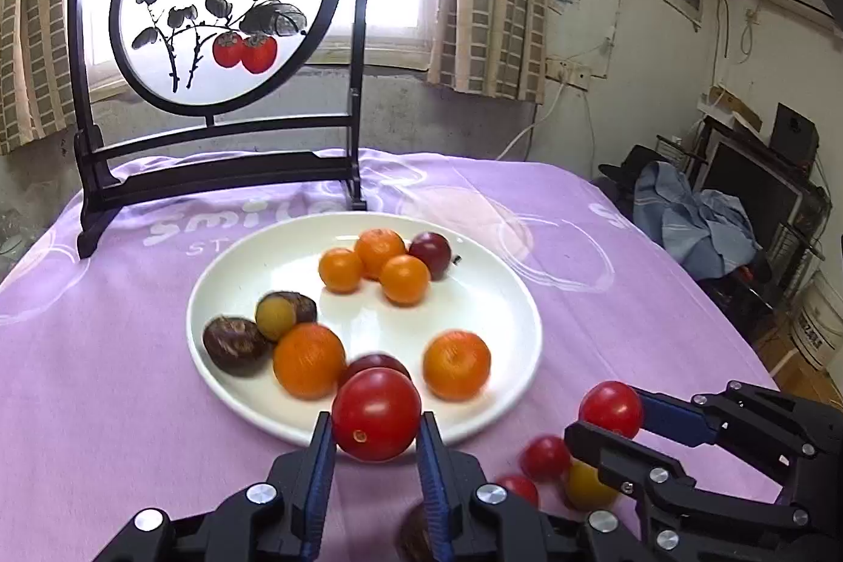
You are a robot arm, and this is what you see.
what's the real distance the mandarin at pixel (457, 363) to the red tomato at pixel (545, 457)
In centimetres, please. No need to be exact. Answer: 8 centimetres
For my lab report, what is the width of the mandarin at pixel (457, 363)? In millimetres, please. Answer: 42 millimetres
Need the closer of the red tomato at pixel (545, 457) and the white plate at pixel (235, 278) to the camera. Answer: The red tomato
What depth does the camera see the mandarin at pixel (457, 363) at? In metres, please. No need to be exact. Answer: 0.21 metres
